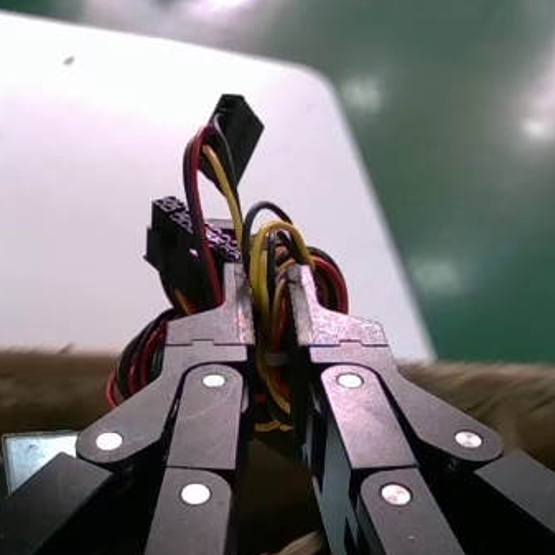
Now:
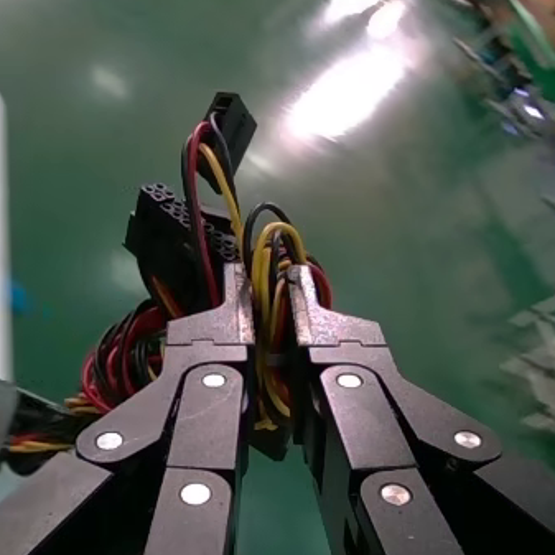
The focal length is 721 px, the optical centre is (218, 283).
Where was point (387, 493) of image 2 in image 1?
on the gripper
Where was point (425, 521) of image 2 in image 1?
on the gripper
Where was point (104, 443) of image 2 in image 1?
on the gripper
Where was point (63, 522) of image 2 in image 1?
on the gripper
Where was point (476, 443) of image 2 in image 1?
on the gripper
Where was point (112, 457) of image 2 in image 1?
on the gripper
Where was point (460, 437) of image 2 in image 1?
on the gripper
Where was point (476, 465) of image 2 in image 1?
on the gripper
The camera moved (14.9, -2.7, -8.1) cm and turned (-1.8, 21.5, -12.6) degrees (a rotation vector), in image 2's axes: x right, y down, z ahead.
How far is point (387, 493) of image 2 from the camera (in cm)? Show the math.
In image 1: it moves with the camera, so can't triangulate
Depth by eye: about 8.9 cm
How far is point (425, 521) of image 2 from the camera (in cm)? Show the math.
In image 1: it moves with the camera, so can't triangulate
Depth by eye: about 8.5 cm
